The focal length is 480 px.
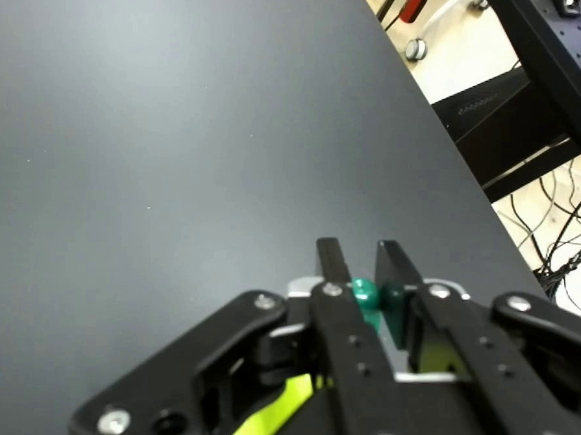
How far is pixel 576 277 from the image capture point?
1401 mm

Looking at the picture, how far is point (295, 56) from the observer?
21.27 inches

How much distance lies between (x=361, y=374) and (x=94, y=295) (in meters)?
0.35

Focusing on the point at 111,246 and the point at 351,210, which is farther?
the point at 351,210

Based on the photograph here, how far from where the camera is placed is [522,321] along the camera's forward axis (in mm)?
116

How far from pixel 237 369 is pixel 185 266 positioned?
320 mm

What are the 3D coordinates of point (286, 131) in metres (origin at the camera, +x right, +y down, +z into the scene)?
(-0.004, -0.090, 0.500)

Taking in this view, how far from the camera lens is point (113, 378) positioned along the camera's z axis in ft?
1.21

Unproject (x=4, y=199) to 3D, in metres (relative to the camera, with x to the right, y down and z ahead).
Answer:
(-0.240, -0.015, 0.392)

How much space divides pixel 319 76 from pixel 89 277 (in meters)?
0.33

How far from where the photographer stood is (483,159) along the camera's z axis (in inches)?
28.12

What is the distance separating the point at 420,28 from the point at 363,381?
1.87 meters

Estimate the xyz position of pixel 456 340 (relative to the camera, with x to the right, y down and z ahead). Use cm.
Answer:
(3.4, 2.6, 10.0)

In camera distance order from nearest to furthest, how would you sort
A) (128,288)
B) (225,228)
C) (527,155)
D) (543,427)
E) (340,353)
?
(543,427)
(340,353)
(128,288)
(225,228)
(527,155)

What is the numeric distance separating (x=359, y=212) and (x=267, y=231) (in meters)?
0.10

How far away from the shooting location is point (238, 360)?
4.08 inches

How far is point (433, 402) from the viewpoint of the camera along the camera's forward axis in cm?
9.0

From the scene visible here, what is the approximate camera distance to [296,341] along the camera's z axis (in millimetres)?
121

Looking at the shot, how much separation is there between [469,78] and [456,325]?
1771 mm

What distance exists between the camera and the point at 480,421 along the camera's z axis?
0.09 metres

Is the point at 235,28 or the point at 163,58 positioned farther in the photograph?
the point at 235,28

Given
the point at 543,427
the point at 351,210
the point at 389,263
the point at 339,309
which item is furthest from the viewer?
the point at 351,210
